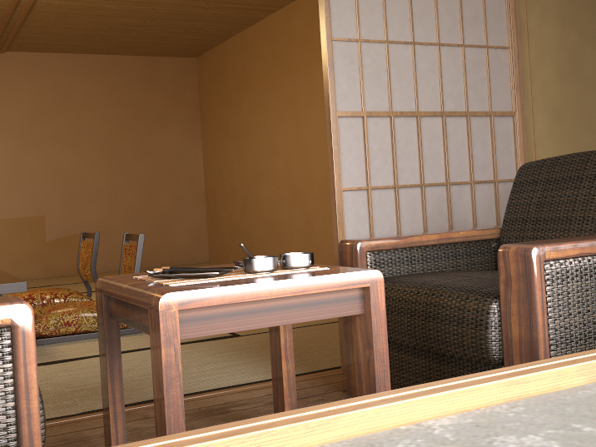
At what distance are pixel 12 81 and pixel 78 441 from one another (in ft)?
21.6

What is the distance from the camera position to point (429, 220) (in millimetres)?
3905

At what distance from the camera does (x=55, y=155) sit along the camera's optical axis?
26.5 feet

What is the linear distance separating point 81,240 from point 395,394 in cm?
474

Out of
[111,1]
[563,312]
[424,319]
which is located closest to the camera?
[563,312]

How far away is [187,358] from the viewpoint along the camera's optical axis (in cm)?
329

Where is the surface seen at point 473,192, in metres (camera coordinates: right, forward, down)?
(0.75, 3.20, -0.13)

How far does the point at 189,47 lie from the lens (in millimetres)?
8267

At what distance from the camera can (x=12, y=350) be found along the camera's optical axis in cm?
121

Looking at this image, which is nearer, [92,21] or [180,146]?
[92,21]

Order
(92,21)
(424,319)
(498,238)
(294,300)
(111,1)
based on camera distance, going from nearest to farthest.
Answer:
(294,300)
(424,319)
(498,238)
(111,1)
(92,21)

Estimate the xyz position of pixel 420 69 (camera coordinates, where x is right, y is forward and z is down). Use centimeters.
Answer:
(70, 423, -88)

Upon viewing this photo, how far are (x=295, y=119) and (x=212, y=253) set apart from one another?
8.56 ft

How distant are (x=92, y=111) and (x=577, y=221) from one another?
683 cm

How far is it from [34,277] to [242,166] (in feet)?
8.50

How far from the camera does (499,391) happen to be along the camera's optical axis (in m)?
1.03

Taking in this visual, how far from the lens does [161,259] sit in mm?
8668

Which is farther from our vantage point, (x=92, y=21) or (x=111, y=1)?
(x=92, y=21)

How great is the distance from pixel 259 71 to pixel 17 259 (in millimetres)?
3310

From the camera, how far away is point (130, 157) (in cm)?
849

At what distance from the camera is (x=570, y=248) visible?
5.96 feet

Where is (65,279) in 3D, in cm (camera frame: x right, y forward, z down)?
(-248, 777, 59)

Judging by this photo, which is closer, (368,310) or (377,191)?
(368,310)
